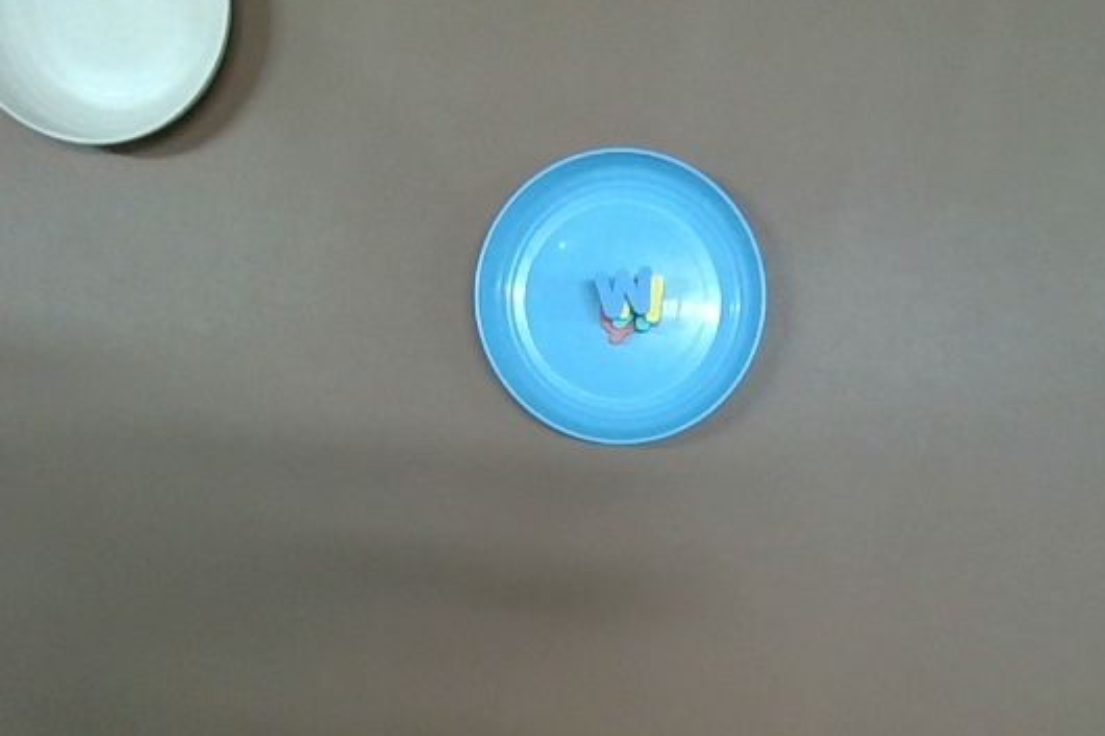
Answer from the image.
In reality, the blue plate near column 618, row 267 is 19.6 centimetres wide.
